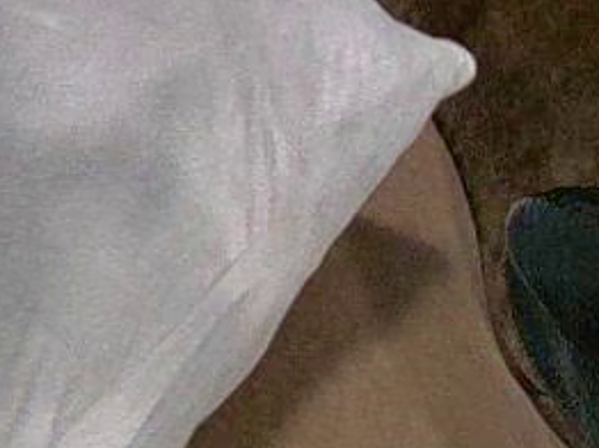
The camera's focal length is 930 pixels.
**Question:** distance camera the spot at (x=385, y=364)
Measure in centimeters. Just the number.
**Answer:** 47.1

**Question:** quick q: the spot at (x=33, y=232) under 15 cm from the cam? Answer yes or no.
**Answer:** No.

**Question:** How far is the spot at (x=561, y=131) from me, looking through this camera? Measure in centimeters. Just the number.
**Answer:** 48.0

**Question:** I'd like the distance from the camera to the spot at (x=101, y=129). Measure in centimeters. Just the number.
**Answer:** 25.5

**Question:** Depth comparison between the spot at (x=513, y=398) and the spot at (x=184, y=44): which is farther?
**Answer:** spot at (x=513, y=398)

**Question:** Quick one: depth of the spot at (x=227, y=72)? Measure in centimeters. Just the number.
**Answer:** 28.6

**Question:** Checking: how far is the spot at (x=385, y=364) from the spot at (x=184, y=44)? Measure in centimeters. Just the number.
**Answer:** 24.4

